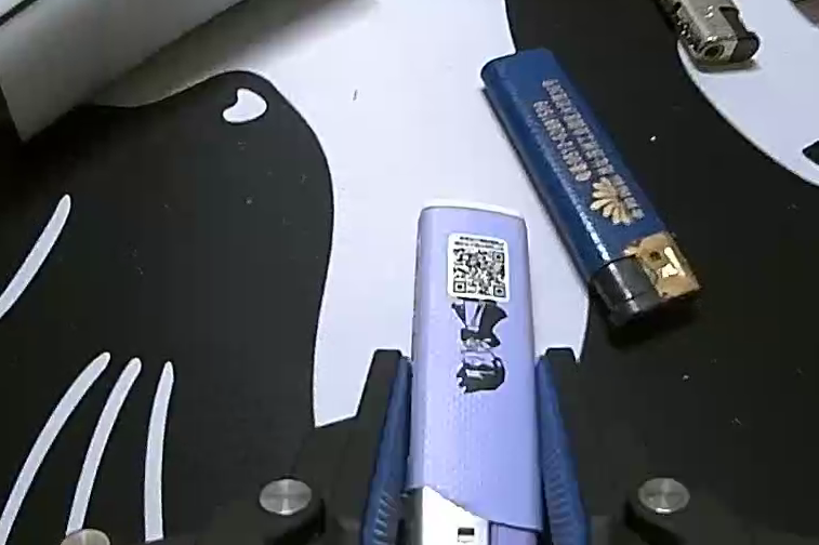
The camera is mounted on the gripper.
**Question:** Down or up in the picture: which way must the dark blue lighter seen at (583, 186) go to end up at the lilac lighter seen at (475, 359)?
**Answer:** down

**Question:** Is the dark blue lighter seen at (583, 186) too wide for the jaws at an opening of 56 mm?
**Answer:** nope

